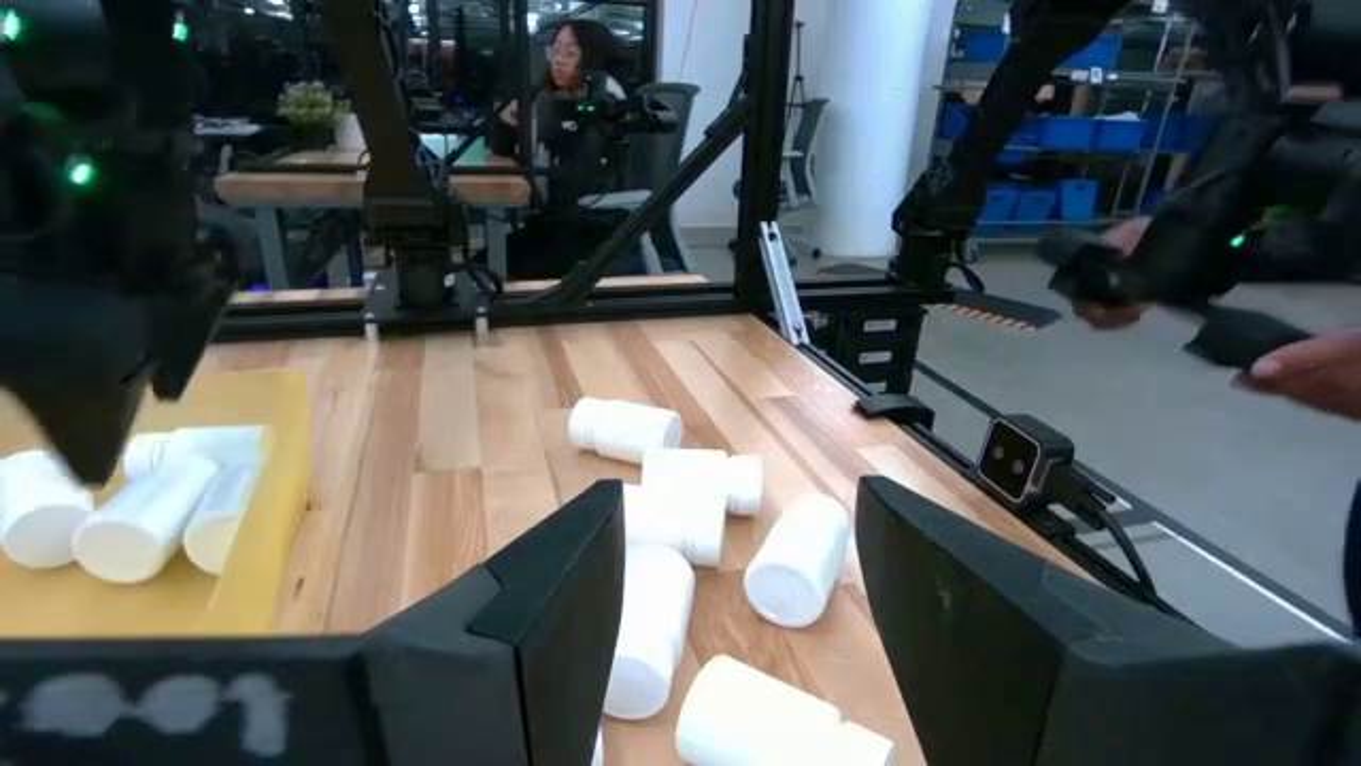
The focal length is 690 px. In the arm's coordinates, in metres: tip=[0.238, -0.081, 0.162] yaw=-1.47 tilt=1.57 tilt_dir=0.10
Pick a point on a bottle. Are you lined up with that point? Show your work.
Bottle: pixel (796, 564)
Going straight down, the gripper lands: below the image
Error right in the image ~ 0.046 m
Error up in the image ~ 0.181 m
Image right, in the arm's axes = (cos(yaw), sin(yaw)) = (cos(-1.47), sin(-1.47)) = (0.101, -0.995)
Image up, in the arm's axes = (-sin(yaw), cos(yaw)) = (0.995, 0.101)
Move = error right * image right + error up * image up = 0.046 * (0.101, -0.995) + 0.181 * (0.995, 0.101) = (0.185, -0.027) m
Target = tip + move = (0.238, -0.081) + (0.185, -0.027) = (0.423, -0.108) m
Length of the move = sqrt(0.185**2 + (-0.027)**2) = 0.187 m
Lined up (within 0.02 m)? 0.187 >= 0.02, so no
